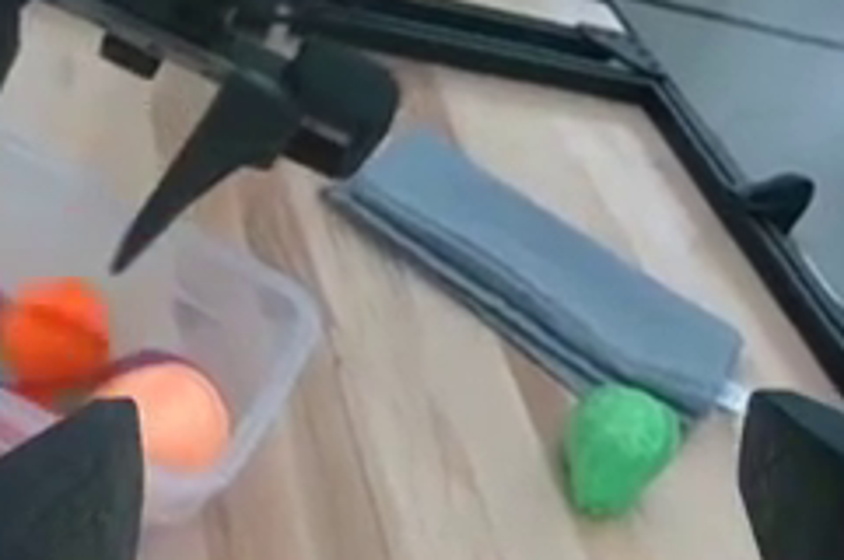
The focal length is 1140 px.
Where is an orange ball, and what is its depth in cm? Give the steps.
Position in the image: (173, 393)
Opposite edges: (136, 367), (216, 464)
Size in pixels = √((216 - 136)² + (464 - 367)²) = 126 px
Actual size ≈ 4.3 cm
Depth = focal length · actual size / size in pixels = 1140 · 4.3 / 126 = 38.9 cm
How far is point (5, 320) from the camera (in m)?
0.399
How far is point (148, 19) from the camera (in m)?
0.389
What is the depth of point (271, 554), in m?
0.450
